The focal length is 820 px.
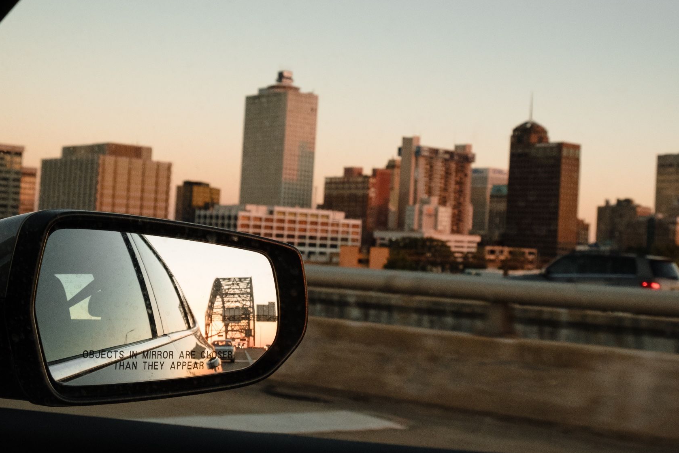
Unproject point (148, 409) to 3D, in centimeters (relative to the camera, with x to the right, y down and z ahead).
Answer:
(-84, 81, 365)

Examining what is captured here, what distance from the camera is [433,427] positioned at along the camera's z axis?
4712 mm

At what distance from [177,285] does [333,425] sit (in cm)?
265

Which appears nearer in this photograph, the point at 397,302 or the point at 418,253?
the point at 397,302

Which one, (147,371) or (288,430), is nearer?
(147,371)

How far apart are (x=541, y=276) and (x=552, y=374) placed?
18.8 meters

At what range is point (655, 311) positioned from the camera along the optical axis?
4994 mm

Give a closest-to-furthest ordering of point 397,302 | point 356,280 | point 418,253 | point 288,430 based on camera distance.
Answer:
point 288,430
point 356,280
point 397,302
point 418,253

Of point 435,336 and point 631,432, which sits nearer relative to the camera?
point 631,432

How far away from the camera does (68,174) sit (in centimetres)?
389

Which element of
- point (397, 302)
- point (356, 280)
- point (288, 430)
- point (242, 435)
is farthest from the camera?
point (397, 302)

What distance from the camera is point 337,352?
19.6 ft

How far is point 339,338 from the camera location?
19.7ft

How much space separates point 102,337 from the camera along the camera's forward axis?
167 cm

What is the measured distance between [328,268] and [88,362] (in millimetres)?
4536

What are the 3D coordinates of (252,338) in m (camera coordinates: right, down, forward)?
(-0.20, 0.25, 1.86)

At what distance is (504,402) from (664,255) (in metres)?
18.3

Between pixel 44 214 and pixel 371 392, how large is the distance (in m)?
4.37

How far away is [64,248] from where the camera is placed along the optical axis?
1619 millimetres

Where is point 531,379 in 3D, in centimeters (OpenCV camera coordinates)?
(122, 97, 519)

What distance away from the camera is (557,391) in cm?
505

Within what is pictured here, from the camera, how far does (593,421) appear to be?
15.9ft

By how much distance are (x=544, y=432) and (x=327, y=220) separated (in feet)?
5.84
